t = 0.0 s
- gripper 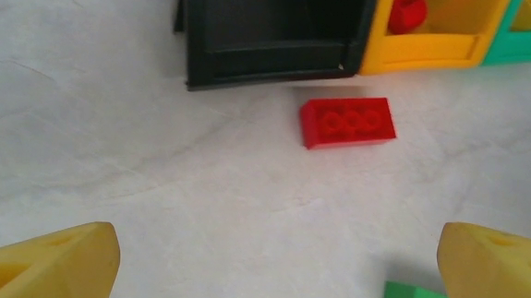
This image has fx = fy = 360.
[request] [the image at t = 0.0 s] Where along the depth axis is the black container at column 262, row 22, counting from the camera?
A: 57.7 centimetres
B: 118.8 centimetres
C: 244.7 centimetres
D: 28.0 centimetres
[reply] D: 28.0 centimetres
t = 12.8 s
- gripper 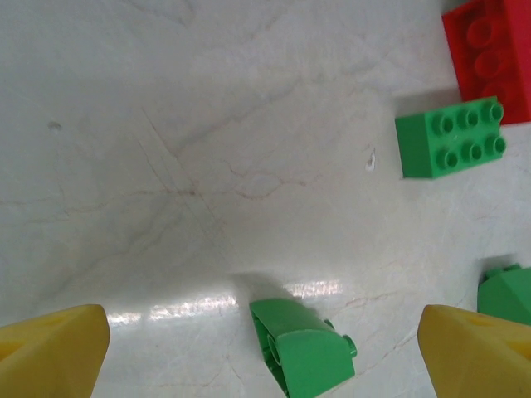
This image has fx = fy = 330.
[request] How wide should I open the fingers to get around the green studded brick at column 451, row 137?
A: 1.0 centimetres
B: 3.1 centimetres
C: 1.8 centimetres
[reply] B: 3.1 centimetres
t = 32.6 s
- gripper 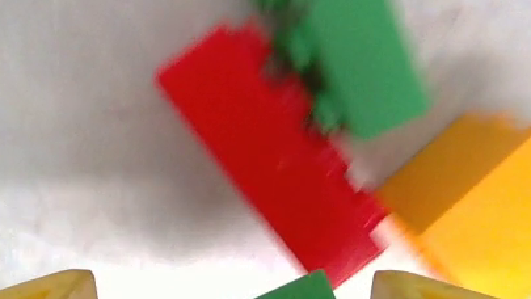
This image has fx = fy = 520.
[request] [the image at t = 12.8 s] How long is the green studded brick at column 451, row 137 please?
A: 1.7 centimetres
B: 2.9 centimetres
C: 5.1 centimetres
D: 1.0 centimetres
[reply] C: 5.1 centimetres
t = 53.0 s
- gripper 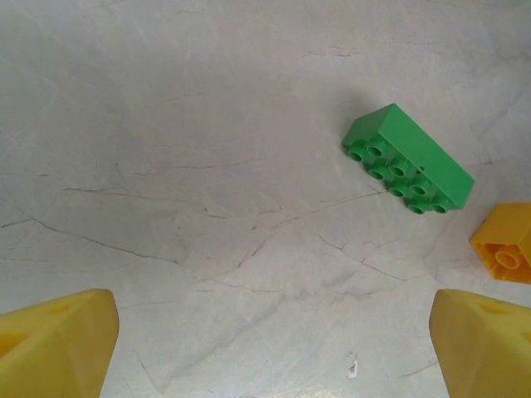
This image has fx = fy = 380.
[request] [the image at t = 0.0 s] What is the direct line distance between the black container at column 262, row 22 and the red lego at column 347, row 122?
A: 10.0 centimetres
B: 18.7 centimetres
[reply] A: 10.0 centimetres
